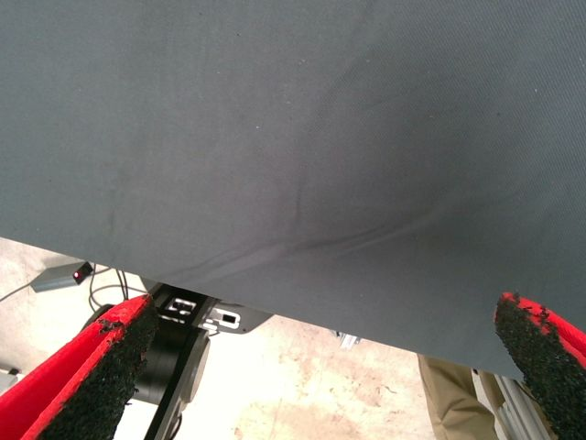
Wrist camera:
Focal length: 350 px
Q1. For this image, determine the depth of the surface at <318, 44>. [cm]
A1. 18.1 centimeters.

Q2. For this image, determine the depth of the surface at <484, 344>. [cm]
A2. 26.2 centimeters.

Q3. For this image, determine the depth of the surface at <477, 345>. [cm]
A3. 26.3 centimeters.

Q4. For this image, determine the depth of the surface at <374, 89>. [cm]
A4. 18.9 centimeters.

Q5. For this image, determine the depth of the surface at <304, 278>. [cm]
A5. 24.9 centimeters.

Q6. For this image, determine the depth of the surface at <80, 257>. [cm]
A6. 25.7 centimeters.

